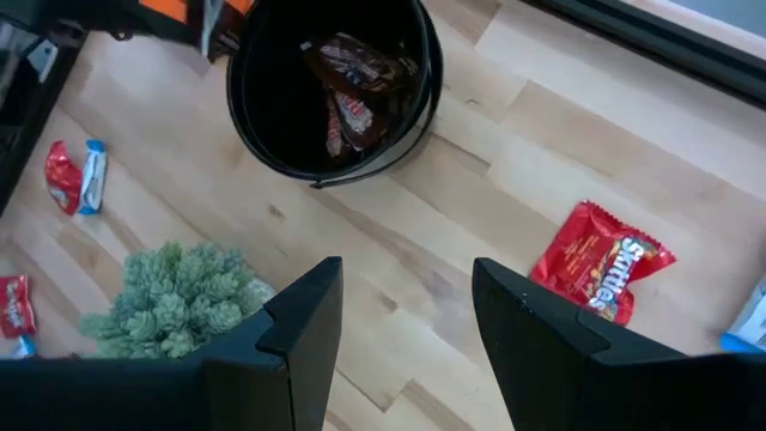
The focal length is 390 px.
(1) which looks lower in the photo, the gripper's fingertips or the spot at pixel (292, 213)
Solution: The gripper's fingertips.
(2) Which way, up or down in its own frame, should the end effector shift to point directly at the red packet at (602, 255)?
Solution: Down.
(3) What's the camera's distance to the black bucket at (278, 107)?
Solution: 31.3 cm.
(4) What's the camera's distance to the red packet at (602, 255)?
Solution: 28.1 cm.
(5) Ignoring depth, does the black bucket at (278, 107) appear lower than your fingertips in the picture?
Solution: No.
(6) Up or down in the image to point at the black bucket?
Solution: Up.
